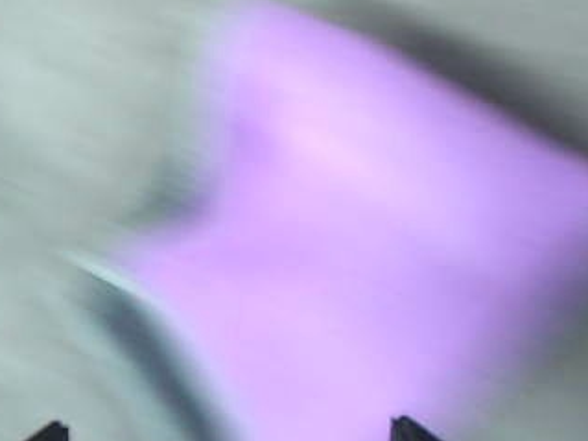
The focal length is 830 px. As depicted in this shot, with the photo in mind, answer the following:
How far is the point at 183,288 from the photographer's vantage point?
250 mm

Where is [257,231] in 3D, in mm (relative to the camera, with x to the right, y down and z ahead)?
(-11, 3, 244)

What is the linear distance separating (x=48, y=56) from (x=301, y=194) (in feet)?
0.449

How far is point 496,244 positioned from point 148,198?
0.408 feet

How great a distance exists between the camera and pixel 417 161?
0.717 feet

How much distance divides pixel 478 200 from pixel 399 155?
24 mm

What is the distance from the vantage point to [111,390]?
274mm

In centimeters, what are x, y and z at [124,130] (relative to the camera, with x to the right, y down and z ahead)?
(-6.0, -3.2, 29.3)

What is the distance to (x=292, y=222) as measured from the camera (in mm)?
239

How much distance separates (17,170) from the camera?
1.025ft

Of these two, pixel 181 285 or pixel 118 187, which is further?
pixel 118 187

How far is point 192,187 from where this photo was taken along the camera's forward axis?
0.275 metres

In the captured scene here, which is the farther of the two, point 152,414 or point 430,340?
point 152,414

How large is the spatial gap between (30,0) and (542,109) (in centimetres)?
20.5

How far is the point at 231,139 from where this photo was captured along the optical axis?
0.250 meters

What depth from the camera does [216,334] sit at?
243 millimetres

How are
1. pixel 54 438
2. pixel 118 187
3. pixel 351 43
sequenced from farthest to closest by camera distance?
1. pixel 118 187
2. pixel 351 43
3. pixel 54 438

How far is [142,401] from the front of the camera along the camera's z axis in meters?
0.268

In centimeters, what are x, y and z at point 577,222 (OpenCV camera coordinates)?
(6.6, 0.1, 20.3)

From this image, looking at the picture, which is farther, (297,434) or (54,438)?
(297,434)

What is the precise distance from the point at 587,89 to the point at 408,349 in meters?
0.082

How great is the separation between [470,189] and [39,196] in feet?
0.549

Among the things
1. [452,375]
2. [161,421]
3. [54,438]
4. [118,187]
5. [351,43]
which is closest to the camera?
[54,438]
